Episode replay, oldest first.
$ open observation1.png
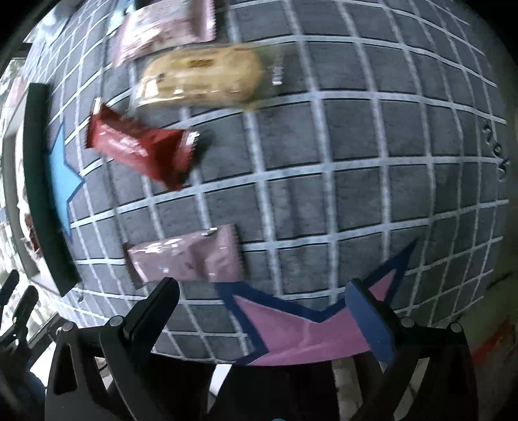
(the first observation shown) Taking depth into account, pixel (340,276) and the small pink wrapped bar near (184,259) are 7.0 inches apart.
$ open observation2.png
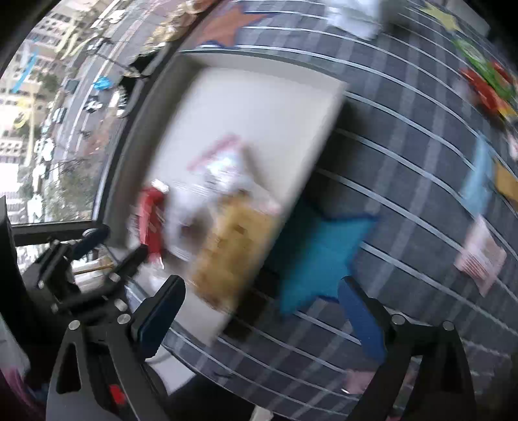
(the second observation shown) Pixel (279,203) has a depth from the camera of 8.7 inches.
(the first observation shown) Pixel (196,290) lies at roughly 8.9 inches from the camera.
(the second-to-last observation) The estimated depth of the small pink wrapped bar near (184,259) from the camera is 8.3 inches.
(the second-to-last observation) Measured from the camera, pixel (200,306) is 9.2 inches away.
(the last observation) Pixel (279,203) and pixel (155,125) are 9.6 inches apart.
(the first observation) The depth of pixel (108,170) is 7.3 inches.
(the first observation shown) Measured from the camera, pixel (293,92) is 5.9 inches away.
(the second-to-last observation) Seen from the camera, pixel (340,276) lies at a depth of 8.1 inches.
